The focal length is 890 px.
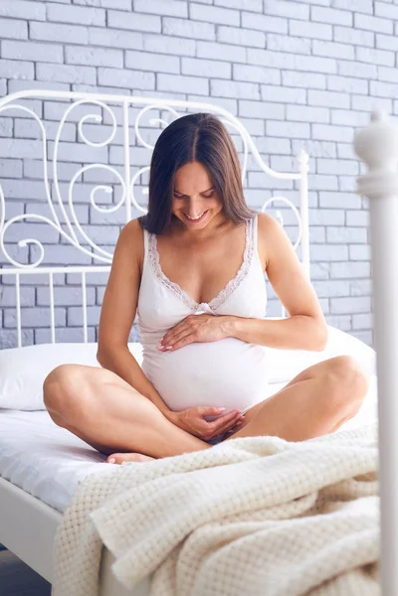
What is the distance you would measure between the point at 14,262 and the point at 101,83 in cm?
76

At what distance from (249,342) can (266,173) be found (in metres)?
1.60

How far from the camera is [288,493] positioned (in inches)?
46.5

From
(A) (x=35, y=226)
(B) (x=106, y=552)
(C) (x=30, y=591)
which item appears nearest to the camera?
(B) (x=106, y=552)

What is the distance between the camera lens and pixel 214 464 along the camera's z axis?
1380mm

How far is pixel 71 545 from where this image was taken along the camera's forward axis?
4.45 ft

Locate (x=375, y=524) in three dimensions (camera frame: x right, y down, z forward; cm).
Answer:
(20, 26, 103)

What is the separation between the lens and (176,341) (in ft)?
6.46

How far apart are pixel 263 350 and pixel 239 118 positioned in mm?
1645

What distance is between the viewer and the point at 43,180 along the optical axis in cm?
308

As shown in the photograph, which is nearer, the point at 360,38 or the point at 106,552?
the point at 106,552

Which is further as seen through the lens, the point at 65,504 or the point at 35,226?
the point at 35,226

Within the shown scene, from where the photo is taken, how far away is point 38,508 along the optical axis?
1563 mm

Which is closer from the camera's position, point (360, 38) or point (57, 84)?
point (57, 84)

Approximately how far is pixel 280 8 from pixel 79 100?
102 cm

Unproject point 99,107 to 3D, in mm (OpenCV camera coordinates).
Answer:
(-355, -683, 3197)

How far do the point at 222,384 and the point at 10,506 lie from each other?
1.70 feet

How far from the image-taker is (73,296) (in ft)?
10.3

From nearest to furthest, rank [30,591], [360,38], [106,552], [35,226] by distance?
1. [106,552]
2. [30,591]
3. [35,226]
4. [360,38]

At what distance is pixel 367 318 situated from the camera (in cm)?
377

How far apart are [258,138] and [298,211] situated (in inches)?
13.1

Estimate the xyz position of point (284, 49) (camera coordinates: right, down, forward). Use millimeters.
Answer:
(342, -1002, 3584)

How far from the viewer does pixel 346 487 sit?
4.03 feet
